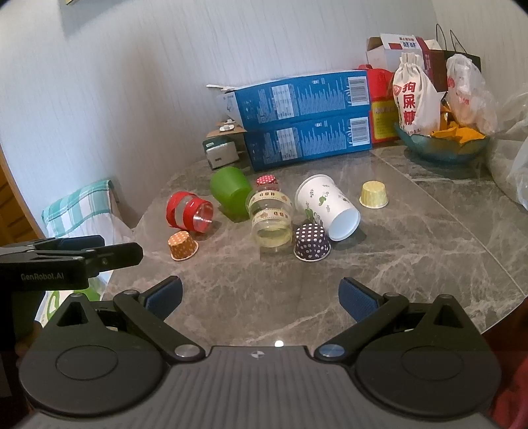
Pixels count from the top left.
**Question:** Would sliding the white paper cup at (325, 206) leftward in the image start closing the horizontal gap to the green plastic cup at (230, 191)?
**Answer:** Yes

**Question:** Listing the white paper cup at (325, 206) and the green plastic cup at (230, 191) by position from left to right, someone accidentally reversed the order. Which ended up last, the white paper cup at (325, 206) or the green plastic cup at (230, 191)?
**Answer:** The green plastic cup

